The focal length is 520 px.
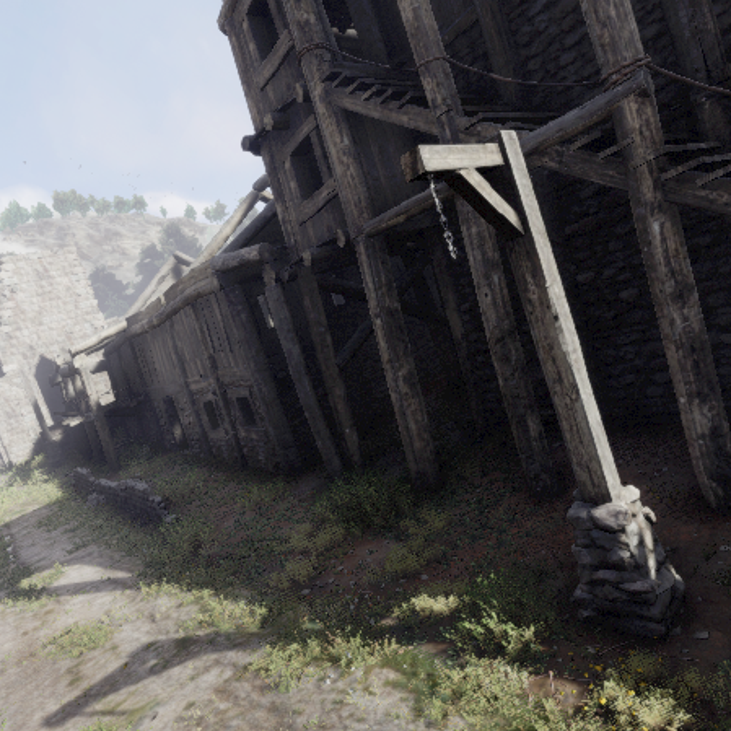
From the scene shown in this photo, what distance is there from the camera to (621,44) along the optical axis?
20.1 ft

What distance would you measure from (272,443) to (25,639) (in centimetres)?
685

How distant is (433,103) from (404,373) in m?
4.42

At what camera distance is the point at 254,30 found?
10674 mm

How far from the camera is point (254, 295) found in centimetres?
1370

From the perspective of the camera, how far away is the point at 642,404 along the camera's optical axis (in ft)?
30.2

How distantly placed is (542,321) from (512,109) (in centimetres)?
541

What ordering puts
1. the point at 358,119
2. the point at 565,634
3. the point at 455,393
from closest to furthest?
the point at 565,634 → the point at 358,119 → the point at 455,393

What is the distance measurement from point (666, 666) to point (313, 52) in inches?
396

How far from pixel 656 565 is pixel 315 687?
3607 mm

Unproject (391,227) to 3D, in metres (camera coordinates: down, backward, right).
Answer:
(-2.36, -9.18, 0.41)

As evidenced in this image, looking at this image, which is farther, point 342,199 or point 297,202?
point 297,202

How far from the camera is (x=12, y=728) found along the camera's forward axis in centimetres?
583

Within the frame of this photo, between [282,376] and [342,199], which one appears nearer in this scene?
[342,199]

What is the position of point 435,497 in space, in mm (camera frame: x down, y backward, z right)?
(2420, -9462, 1231)

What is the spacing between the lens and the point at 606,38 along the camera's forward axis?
6.19 meters

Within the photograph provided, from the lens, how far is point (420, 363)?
670 inches

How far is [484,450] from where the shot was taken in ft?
35.5

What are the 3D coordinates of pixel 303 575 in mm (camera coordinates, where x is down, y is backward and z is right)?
(3159, -7597, -952)

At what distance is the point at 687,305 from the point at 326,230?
653cm

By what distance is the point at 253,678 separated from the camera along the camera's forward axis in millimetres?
5625

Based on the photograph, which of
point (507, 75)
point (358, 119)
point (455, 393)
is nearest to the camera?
point (507, 75)

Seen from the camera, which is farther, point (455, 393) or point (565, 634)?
point (455, 393)
